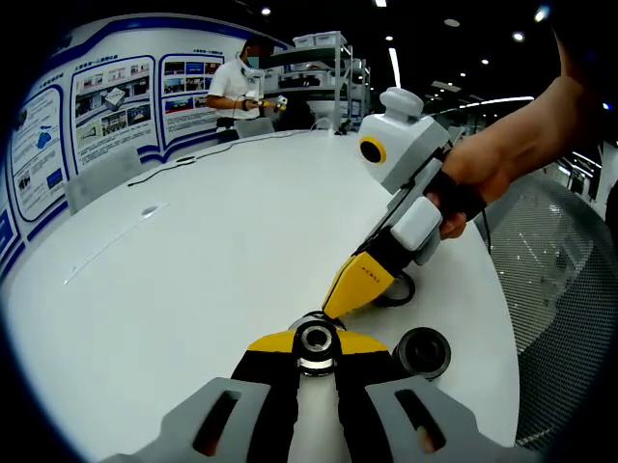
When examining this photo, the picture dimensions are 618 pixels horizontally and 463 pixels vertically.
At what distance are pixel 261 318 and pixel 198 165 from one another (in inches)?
26.95

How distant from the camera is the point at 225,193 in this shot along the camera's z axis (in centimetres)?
37.5

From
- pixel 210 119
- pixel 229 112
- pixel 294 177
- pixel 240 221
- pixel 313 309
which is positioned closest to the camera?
pixel 313 309

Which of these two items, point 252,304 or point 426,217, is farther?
point 252,304

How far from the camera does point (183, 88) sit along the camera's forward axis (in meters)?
1.438

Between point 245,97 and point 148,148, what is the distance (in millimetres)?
1166

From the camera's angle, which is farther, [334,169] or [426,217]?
[334,169]

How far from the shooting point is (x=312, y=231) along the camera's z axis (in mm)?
260

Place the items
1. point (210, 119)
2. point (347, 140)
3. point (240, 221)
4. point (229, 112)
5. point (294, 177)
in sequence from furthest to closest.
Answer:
point (210, 119) > point (229, 112) > point (347, 140) > point (294, 177) > point (240, 221)

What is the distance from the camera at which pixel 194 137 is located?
6.187 feet

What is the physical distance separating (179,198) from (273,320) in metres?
0.371

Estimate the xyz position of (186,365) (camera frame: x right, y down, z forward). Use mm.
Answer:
(-94, 96, 109)

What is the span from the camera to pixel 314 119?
2.325m

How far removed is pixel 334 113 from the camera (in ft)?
6.297

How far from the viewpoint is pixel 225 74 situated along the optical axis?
103.5 cm

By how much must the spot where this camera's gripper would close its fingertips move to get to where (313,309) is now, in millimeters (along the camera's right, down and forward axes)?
(-3, 1, 47)

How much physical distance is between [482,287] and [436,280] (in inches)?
2.52

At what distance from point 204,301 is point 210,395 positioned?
0.438 feet

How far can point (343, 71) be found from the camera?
2188 mm

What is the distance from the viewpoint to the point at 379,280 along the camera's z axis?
0.119 metres

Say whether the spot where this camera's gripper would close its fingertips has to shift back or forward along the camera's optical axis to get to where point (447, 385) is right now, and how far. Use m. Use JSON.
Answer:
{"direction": "back", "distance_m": 0.022}

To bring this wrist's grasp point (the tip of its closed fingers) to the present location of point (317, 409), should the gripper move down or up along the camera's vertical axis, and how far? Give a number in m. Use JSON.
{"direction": "down", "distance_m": 0.049}

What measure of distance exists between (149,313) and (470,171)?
309mm

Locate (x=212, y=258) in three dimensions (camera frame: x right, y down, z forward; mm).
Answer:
(-115, 24, 213)

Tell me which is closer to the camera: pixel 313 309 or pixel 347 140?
pixel 313 309

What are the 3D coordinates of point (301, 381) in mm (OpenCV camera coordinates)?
(-8, 95, 110)

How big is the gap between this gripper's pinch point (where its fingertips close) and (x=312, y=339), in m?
0.007
